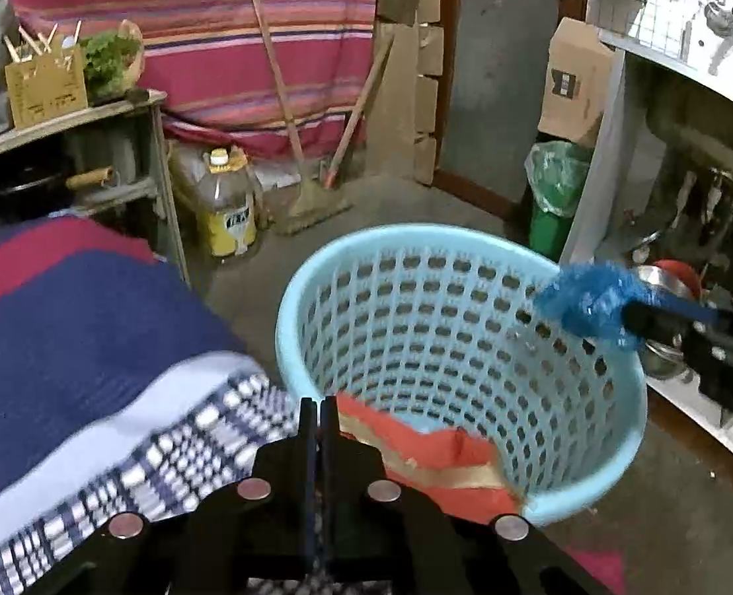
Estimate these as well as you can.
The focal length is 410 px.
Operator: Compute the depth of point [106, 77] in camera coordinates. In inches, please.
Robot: Estimated at 25.4 in.
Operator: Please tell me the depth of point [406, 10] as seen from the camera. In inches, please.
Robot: Its depth is about 52.8 in.
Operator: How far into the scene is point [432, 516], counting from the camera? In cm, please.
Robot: Point [432, 516] sits about 6.8 cm away.
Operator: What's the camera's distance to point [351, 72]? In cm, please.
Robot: 140.8 cm, roughly.
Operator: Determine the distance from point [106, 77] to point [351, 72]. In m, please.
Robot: I'd say 0.990 m.
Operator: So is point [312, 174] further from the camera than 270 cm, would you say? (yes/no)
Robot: no
